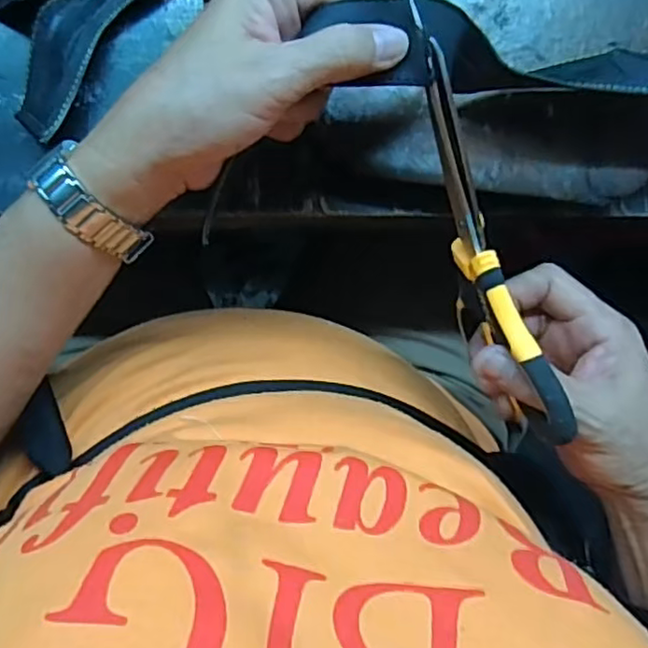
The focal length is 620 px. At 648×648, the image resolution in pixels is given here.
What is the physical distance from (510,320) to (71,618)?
21.4 cm

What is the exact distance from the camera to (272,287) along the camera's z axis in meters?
1.06

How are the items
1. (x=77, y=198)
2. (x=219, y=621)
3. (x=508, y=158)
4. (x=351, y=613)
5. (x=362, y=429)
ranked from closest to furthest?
1. (x=219, y=621)
2. (x=351, y=613)
3. (x=77, y=198)
4. (x=362, y=429)
5. (x=508, y=158)

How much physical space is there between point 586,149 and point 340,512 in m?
0.23

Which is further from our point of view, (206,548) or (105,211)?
(105,211)

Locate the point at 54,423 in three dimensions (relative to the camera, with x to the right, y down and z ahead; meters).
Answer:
(-0.142, 0.052, 0.316)

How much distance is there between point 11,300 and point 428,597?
0.19 m

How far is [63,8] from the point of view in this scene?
0.28m

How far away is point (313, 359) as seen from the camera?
363 mm

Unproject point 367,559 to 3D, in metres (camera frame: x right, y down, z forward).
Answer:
(0.013, 0.077, 0.220)

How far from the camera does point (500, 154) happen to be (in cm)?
32.9

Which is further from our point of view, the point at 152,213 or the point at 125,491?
the point at 152,213

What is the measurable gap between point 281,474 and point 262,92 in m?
0.14

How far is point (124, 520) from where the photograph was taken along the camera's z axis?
203 mm

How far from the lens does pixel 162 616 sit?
180mm

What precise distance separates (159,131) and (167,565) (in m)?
0.15

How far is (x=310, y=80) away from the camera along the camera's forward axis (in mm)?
230

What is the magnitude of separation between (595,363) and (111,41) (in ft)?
0.95

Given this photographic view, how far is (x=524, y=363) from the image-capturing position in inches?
11.54

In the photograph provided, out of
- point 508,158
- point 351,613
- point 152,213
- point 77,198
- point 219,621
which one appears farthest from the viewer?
point 508,158

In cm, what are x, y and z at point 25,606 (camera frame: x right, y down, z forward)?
(-8.8, 8.2, 18.1)

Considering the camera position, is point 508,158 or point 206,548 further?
point 508,158

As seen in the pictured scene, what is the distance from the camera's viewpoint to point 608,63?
307mm
